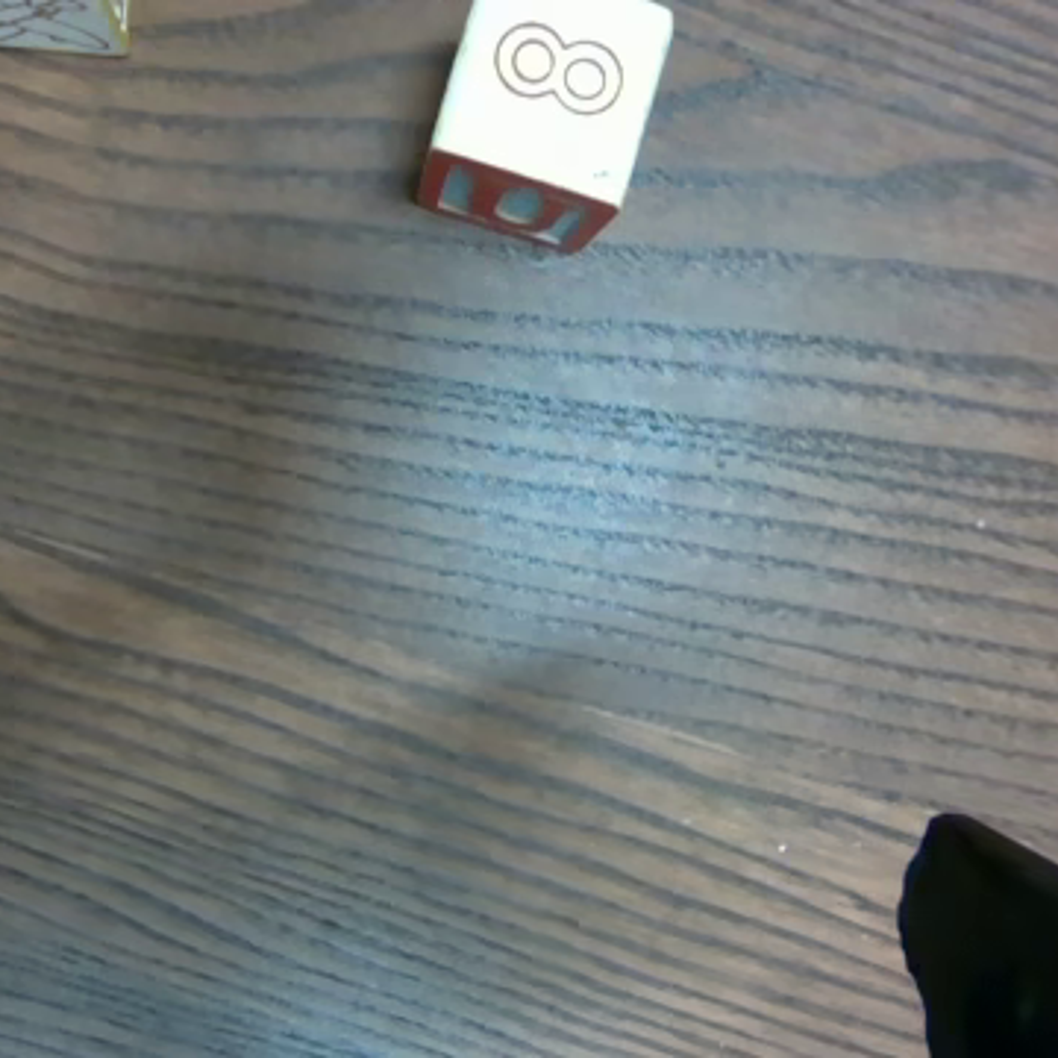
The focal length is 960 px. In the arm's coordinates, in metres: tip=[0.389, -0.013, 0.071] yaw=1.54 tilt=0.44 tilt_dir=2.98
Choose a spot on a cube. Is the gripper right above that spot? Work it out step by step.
Cube: pixel (556, 72)
Where the gripper would land: (362, 712)
Gap right in the image ~ 0.027 m
Gap up in the image ~ 0.101 m
Image right, in the arm's axes = (cos(yaw), sin(yaw)) = (cos(1.54), sin(1.54)) = (0.031, 1.000)
Image up, in the arm's axes = (-sin(yaw), cos(yaw)) = (-1.000, 0.031)
Move = gap right * image right + gap up * image up = 0.027 * (0.031, 1.000) + 0.101 * (-1.000, 0.031) = (-0.100, 0.030) m
Goal = tip + move = (0.389, -0.013) + (-0.100, 0.030) = (0.289, 0.017) m
Distance to move = sqrt((-0.100)**2 + 0.030**2) = 0.104 m
Lined up (within 0.02 m)? 0.104 >= 0.02, so no
